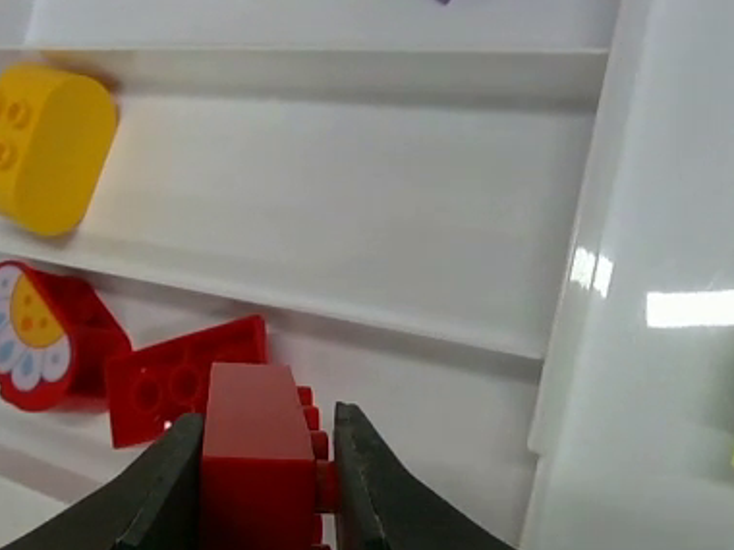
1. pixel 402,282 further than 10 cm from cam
yes
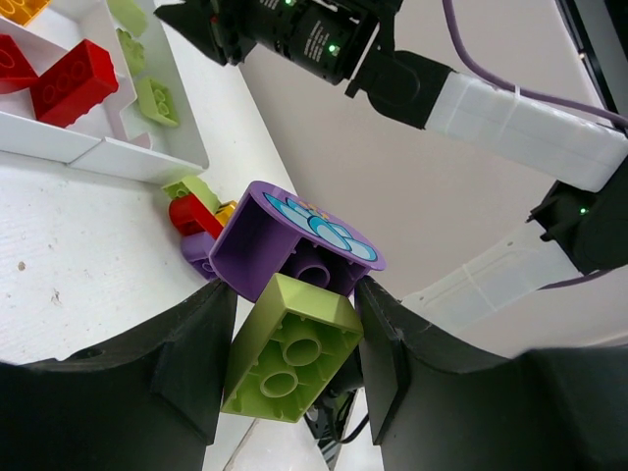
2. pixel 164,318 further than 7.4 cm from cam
yes
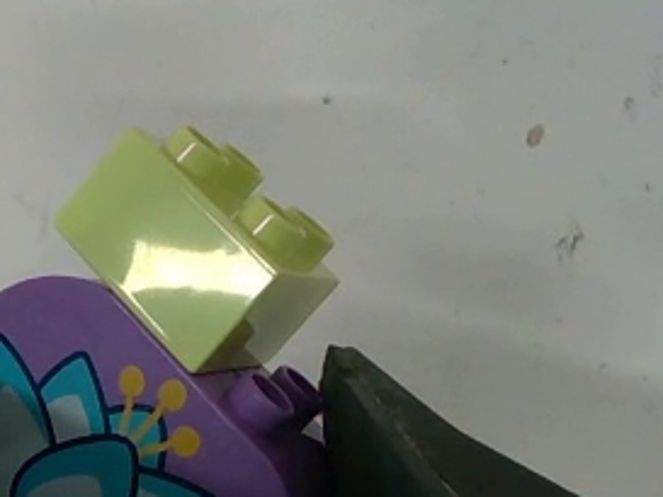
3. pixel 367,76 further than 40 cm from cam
no
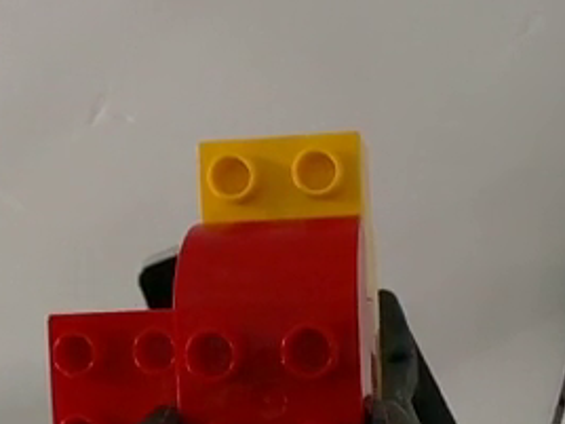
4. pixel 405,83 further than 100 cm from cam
no
